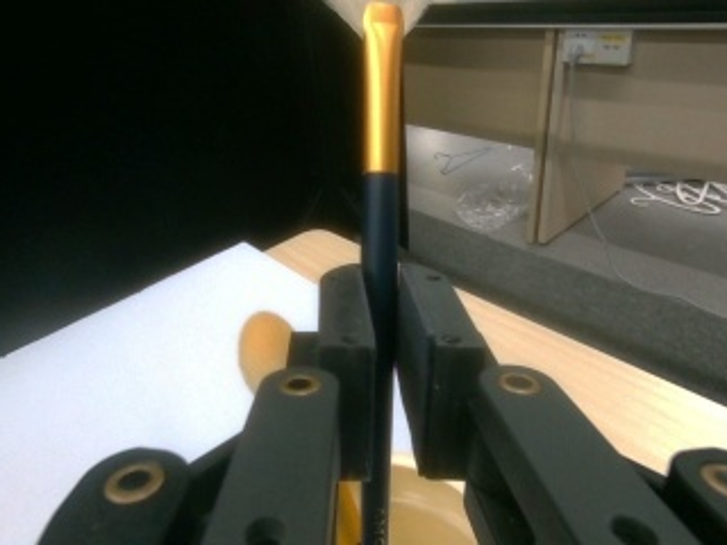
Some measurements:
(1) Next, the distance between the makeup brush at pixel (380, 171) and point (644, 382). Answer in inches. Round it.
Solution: 13 inches
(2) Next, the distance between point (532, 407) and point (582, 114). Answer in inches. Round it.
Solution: 59 inches
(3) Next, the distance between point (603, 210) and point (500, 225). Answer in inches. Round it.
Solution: 16 inches
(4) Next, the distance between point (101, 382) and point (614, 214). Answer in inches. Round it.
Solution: 74 inches
